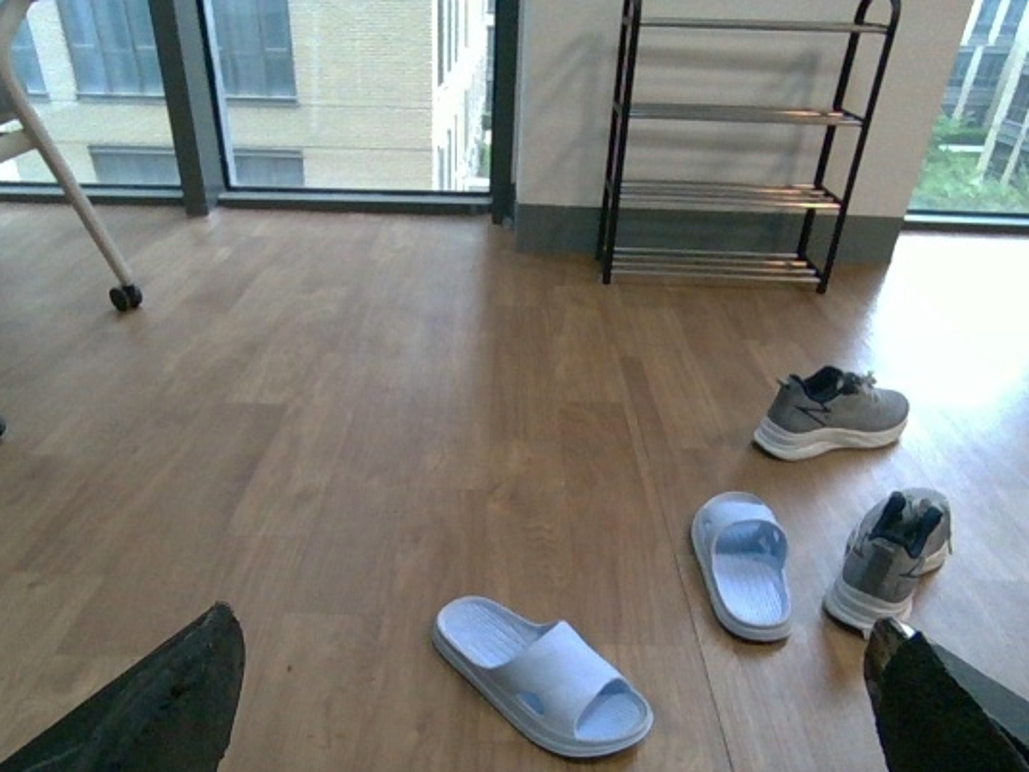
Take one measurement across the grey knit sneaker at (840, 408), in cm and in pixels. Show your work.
True size ≈ 21.9 cm
Opposite edges: (762, 421), (904, 398)
Size in pixels = √((904 − 762)² + (421 − 398)²) = 144 px
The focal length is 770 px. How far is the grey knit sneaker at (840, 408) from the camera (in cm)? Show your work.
Distance = focal length × true size / size in pixels = 770 × 21.9 / 144 = 117.1 cm
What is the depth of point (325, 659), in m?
0.753
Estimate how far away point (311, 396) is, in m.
1.244
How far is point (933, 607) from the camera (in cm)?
83.8
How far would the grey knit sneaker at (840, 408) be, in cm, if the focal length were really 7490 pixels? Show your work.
Distance = focal length × true size / size in pixels = 7490 × 21.9 / 144 = 1139.1 cm
